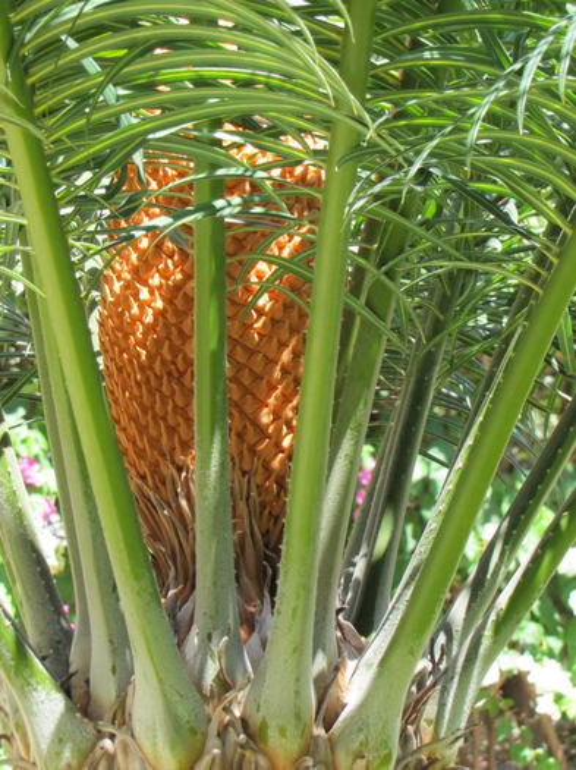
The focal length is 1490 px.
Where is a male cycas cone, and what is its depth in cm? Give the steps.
Pixel: (170, 361)
Opposite edges: (183, 594), (232, 150)
Size in pixels = sqrt((232 - 183)**2 + (594 - 150)**2) = 447 px
Physical size ~ 40.0 cm
Depth = focal length * physical size / size in pixels = 1490 * 40.0 / 447 = 133.3 cm
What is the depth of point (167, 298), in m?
1.320
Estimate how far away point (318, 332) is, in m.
1.082
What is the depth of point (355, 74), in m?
1.053
